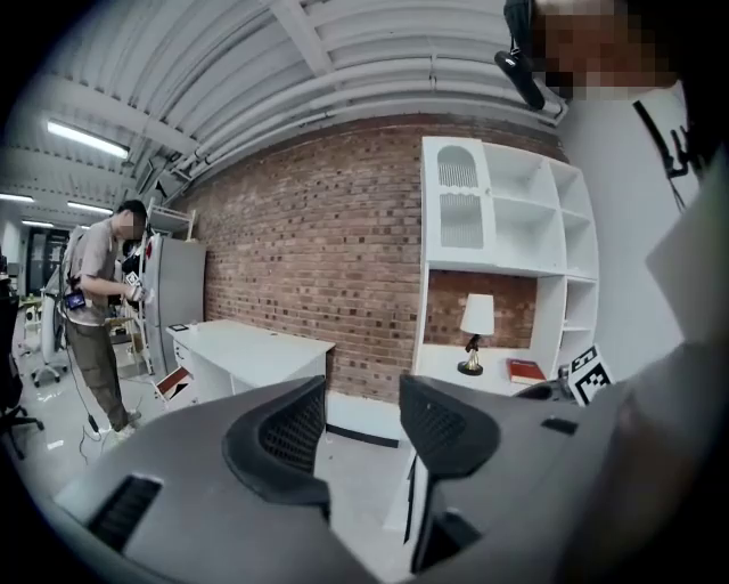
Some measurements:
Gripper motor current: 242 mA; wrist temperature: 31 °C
How far does the spot at pixel (257, 215) sit from the red brick wall seen at (319, 228) in millimeters? Answer: 704 millimeters
Measure how far the spot at pixel (404, 284) and the spot at pixel (333, 268) are from each other. [millimeters] Answer: 485 millimeters
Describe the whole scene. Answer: A wide-angle view shows an indoor space with a brick wall and a white ceiling with exposed pipes. A white desk and a tall white shelving unit with a lamp and a red book stand along the wall, and a person stands by a grey cabinet-like appliance on the left. Another person's blurred face is partly visible at the top right, and dark gripper jaws fill the foreground.
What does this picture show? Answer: It shows a room with a brick wall, white furniture and a person standing on the left, seen past the dark jaws of a gripper.
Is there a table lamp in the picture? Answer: Yes, there is a table lamp with a white shade.
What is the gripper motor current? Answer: 242 mA
